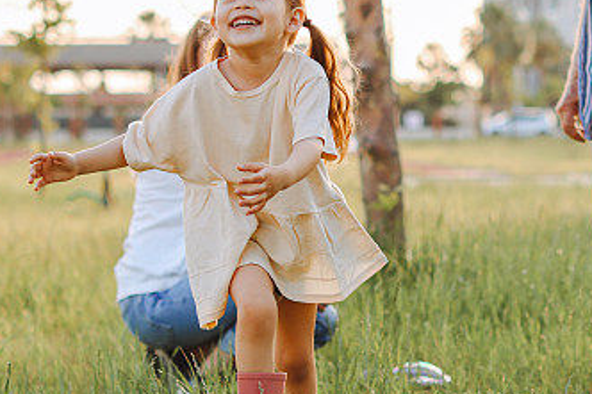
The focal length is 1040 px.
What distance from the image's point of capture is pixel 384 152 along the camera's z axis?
5.28 m

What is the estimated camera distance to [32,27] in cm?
1339

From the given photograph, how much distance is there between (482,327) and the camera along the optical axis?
3999 mm

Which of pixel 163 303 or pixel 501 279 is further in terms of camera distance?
pixel 501 279

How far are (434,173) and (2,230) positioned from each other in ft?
36.5

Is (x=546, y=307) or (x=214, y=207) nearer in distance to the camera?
(x=214, y=207)

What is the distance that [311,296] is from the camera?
246 cm

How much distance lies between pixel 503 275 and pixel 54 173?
276 centimetres

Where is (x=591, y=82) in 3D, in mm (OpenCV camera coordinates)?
(990, -379, 3385)

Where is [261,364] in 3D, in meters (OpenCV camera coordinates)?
(-0.07, 0.37, 2.42)

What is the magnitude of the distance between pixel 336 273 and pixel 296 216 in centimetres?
16

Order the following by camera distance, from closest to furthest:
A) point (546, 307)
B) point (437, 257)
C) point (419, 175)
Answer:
point (546, 307), point (437, 257), point (419, 175)

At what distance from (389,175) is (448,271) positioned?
65 cm

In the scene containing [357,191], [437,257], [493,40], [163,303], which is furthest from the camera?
[493,40]

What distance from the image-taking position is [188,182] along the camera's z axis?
8.40ft

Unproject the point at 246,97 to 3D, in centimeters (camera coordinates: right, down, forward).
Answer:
(-11, -23, 245)

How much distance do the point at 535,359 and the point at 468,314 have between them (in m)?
0.77

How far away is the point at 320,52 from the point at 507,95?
72405mm

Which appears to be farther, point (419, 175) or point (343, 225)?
point (419, 175)

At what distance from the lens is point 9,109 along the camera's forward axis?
151 ft

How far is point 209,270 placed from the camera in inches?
98.1

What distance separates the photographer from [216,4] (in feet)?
7.95

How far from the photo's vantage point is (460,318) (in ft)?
13.6
